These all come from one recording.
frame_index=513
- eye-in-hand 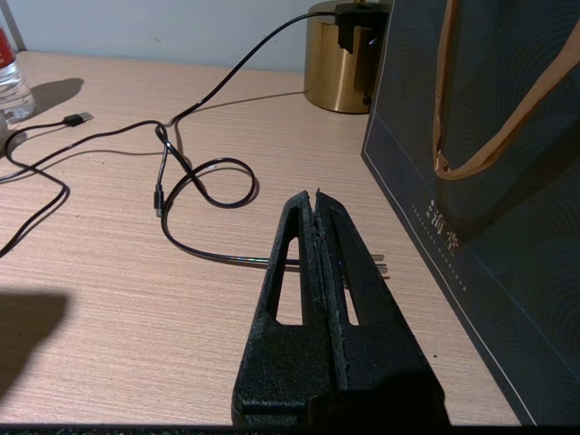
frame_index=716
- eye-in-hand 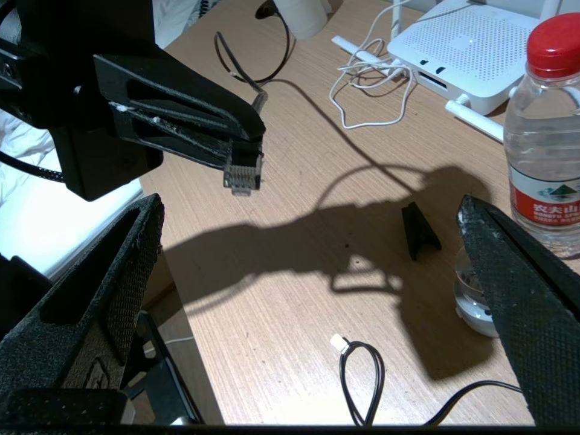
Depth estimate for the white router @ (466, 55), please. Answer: 474 mm
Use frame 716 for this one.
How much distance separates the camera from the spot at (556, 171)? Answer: 258 mm
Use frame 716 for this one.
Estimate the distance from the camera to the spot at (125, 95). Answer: 155 mm
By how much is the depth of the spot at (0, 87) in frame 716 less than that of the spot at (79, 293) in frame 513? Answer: 119 mm
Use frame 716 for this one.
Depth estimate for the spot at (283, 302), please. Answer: 449 mm
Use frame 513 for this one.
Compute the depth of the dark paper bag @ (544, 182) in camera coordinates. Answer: 194 mm
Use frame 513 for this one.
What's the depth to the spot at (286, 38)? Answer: 583 mm
